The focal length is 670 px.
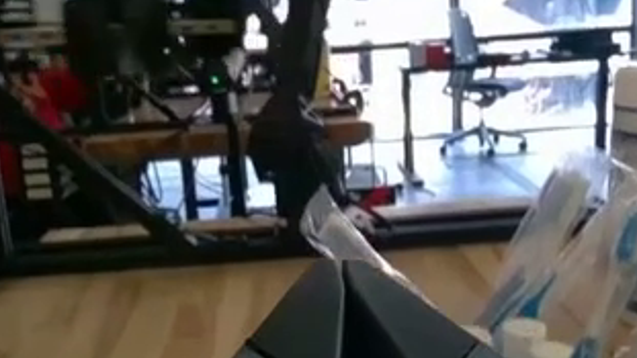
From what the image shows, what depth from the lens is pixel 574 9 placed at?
4476 millimetres

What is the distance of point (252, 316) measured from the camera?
0.622 metres

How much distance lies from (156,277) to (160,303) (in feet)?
0.241

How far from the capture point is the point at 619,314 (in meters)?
0.283

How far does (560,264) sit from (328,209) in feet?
0.429

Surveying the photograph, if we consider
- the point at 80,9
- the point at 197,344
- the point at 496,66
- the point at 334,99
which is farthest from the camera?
the point at 496,66

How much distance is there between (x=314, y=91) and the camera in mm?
741

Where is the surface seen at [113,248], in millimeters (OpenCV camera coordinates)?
(-245, 83, 783)

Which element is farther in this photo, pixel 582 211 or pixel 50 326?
pixel 50 326

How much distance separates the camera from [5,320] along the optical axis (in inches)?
25.16

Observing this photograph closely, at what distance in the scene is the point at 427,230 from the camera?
2.575 ft

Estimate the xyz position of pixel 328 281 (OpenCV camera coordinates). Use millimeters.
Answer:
(1, 15, 95)

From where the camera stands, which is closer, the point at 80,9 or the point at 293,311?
the point at 293,311

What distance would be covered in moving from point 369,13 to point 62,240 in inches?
160.45

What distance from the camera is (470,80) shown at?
448.1 centimetres

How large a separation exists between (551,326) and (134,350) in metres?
0.363

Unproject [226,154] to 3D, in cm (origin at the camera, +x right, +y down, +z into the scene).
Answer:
(-24.6, -6.5, 175.4)

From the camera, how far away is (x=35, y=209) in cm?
174.8

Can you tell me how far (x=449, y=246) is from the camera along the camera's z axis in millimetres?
771

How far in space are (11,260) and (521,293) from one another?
60.0 cm

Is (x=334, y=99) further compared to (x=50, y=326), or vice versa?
(x=334, y=99)

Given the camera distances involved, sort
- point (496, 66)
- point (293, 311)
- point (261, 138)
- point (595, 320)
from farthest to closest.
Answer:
point (496, 66) > point (261, 138) > point (595, 320) > point (293, 311)

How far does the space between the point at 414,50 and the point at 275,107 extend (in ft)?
12.909
